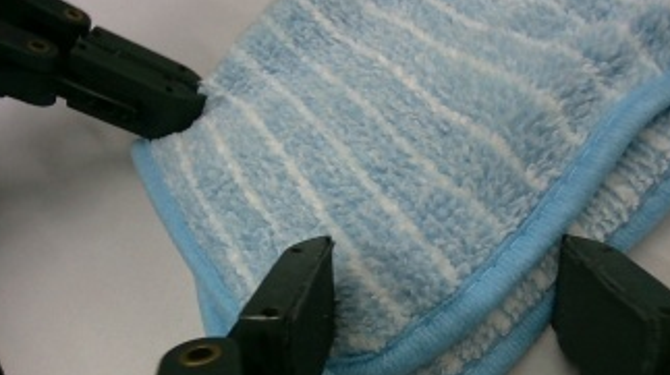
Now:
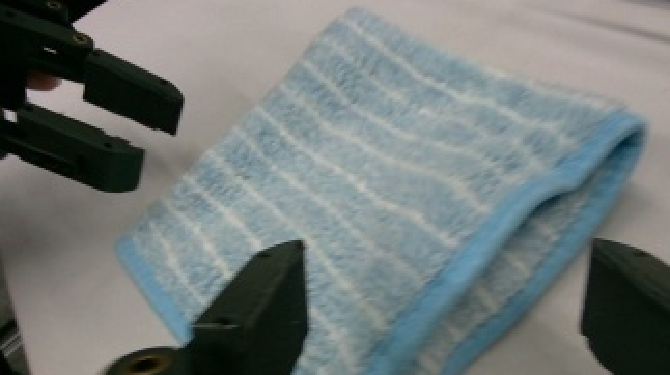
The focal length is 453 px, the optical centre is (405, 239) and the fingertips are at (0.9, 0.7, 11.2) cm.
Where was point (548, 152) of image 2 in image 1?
[665, 40]
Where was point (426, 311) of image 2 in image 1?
[504, 268]
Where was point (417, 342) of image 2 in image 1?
[491, 302]
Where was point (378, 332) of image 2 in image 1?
[447, 284]
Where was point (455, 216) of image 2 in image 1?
[544, 149]
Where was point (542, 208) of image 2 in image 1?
[657, 119]
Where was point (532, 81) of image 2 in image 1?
out of view
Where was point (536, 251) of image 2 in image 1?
[646, 172]
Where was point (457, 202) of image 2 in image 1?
[548, 129]
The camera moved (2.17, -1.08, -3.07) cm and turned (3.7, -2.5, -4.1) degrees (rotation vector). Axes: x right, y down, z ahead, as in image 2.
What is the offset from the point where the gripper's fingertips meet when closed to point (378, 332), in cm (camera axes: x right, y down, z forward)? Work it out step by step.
Same point in image 1: (447, 284)
Lens distortion: small
With the camera's turn undone = (447, 284) rotated by (-3.7, 2.5, 4.1) degrees = (463, 318)
Shift in x = 463 − 378 = 85 px
Pixels from centre = 463 − 405 = 58 px
Depth = (focal length × move right − pixels from centre × move ahead) ÷ shift = (453 × 2.17 − 58 × (-3.07)) ÷ 85 = (983.01 − (-178.06)) ÷ 85 = 1161.07 ÷ 85 = 13.7 cm
Right of the camera = (x − centre x) × depth ÷ focal length = (378 − 405) × 13.7 ÷ 453 = -0.8 cm
Down from the camera = (y − centre y) × depth ÷ focal length = (332 − 239) × 13.7 ÷ 453 = 2.8 cm
Offset = (right, down, depth) − fingertips = (-0.8, 2.8, 13.7) − (0.9, 0.7, 11.2) = (-1.7, 2.1, 2.5) cm
Would the fingertips close on that exact spot? no
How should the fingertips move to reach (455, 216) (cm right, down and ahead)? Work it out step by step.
Same point in image 1: (544, 149)
Lens distortion: small
With the camera's turn undone = (544, 149) rotated by (-3.7, 2.5, 4.1) degrees = (570, 189)
Shift in x = 570 − 455 = 115 px
Pixels from centre = 570 − 405 = 165 px
Depth = (focal length × move right − pixels from centre × move ahead) ÷ shift = (453 × 2.17 − 165 × (-3.07)) ÷ 115 = (983.01 − (-506.55)) ÷ 115 = 1489.56 ÷ 115 = 13.0 cm
Right of the camera = (x − centre x) × depth ÷ focal length = (455 − 405) × 13.0 ÷ 453 = 1.4 cm
Down from the camera = (y − centre y) × depth ÷ focal length = (216 − 239) × 13.0 ÷ 453 = -0.7 cm
Offset = (right, down, depth) − fingertips = (1.4, -0.7, 13.0) − (0.9, 0.7, 11.2) = (0.5, -1.4, 1.8) cm
Would the fingertips close on that exact spot? no
